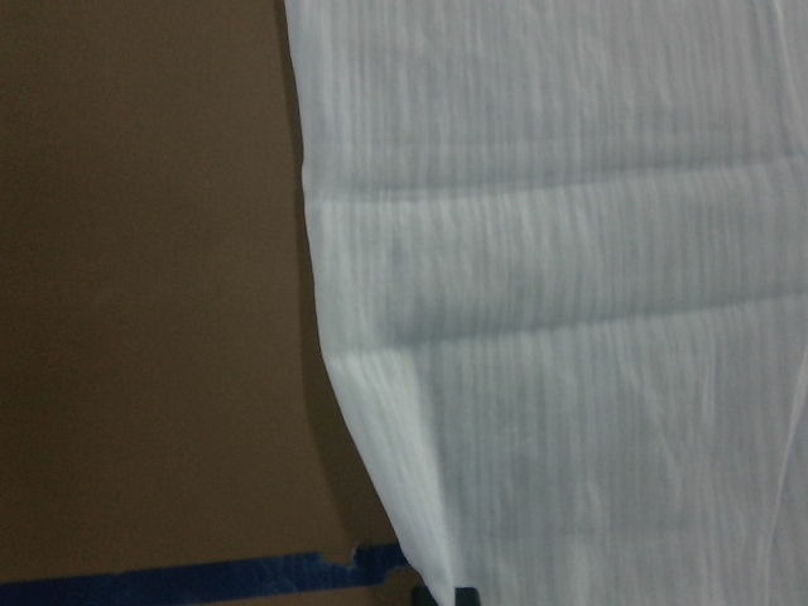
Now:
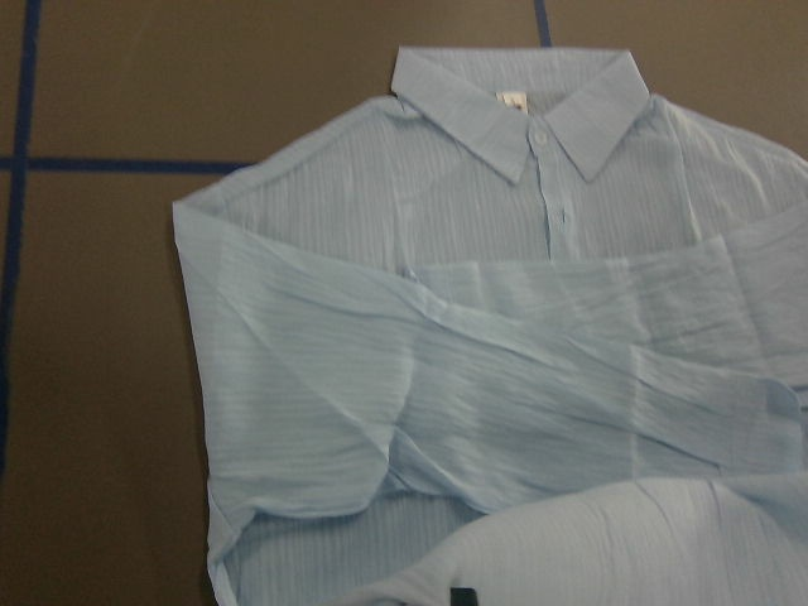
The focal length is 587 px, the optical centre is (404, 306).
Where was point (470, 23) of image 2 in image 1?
out of view
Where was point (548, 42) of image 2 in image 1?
out of view
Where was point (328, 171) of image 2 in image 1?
out of view
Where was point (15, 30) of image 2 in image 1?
out of view
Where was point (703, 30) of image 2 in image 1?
out of view
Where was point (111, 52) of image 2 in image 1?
out of view
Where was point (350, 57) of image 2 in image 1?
out of view
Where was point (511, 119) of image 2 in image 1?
out of view
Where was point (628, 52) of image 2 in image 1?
out of view
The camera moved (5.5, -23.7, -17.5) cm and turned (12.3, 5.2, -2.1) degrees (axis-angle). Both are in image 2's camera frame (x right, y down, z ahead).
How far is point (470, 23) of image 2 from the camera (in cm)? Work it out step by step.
In image 1: out of view, so can't triangulate
Estimated depth ≈ 52.9 cm
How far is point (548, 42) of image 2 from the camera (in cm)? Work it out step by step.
In image 1: out of view, so can't triangulate
Estimated depth ≈ 53.6 cm
